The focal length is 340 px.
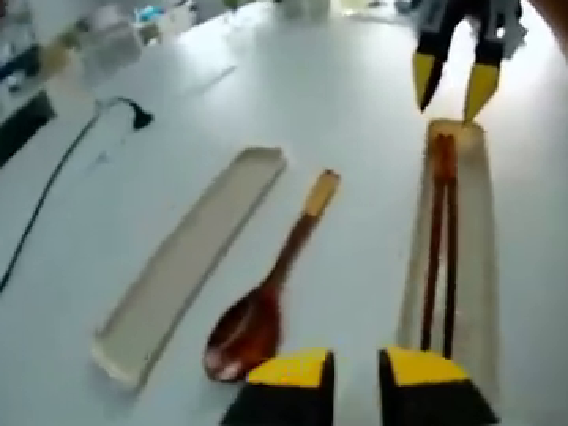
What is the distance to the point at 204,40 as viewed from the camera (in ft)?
2.862

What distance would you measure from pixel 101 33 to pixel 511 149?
2.939 meters

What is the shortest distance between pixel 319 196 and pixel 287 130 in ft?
0.417

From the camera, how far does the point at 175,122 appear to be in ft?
1.499

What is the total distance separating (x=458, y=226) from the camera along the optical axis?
20.9cm

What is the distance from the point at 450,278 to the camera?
184mm

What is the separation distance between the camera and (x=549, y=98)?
0.979 ft

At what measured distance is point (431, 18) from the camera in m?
0.223

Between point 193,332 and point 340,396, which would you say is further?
point 193,332

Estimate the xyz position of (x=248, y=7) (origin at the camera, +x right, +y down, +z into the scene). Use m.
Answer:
(-0.194, -0.851, 1.197)

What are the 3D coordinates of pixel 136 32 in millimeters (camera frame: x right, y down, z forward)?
(-1291, -1415, 2224)

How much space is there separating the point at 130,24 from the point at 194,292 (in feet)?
9.069

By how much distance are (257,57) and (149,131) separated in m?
0.269

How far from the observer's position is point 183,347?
0.655 ft

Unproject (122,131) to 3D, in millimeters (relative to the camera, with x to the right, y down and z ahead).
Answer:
(-280, -130, 501)

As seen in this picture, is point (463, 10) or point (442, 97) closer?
point (463, 10)

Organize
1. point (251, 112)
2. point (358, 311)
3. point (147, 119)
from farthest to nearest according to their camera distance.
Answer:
point (147, 119) > point (251, 112) > point (358, 311)

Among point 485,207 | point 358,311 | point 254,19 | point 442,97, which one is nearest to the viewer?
point 358,311

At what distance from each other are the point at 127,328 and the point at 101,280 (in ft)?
0.229

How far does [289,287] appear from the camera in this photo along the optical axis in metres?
0.213

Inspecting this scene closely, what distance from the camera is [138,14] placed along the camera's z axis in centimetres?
274.1

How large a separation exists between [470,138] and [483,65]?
3.10 inches

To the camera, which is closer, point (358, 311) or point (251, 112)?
point (358, 311)
